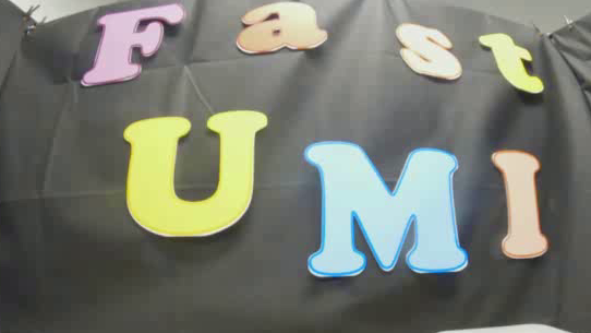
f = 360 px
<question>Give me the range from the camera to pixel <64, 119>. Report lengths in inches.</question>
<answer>Roughly 32.0in.</answer>
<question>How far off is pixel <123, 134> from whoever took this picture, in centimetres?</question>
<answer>Close to 79.9cm.</answer>
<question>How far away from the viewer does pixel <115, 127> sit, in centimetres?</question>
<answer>Pixel <115, 127> sits about 80.7cm away.</answer>
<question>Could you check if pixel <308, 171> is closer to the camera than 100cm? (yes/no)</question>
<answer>Yes.</answer>
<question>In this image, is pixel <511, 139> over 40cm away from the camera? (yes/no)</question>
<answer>Yes.</answer>
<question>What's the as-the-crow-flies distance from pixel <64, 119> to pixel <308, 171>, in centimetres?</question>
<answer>Approximately 67.8cm.</answer>
